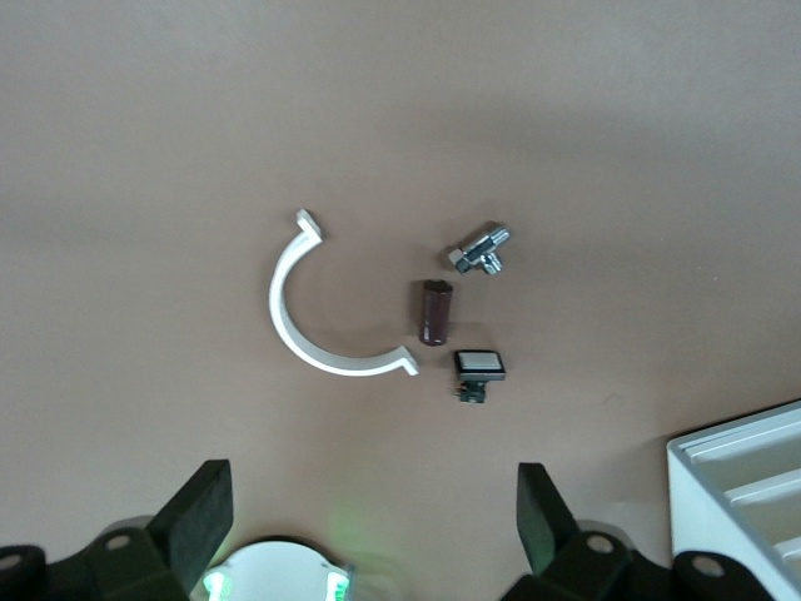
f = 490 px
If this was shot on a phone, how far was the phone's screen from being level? 27°
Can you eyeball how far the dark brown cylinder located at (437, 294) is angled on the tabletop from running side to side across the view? 86°
